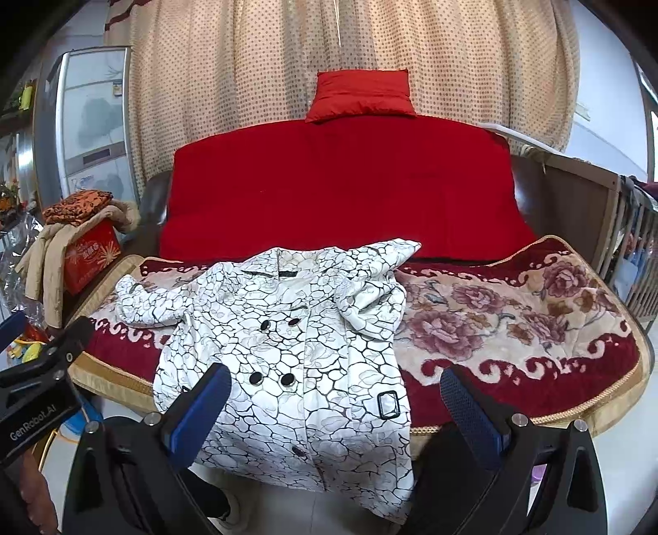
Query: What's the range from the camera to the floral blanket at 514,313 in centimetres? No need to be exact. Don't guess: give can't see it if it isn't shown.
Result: 46
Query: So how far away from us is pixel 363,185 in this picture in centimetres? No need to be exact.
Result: 76
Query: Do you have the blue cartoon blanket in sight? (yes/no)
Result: no
